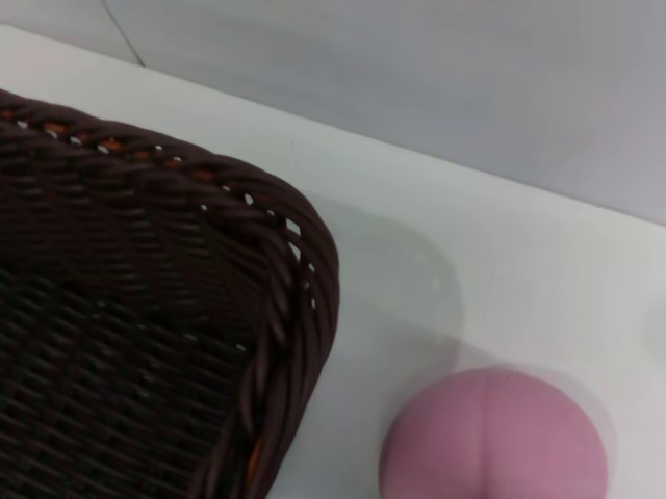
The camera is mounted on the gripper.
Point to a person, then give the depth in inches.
Not found.
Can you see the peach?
Yes.
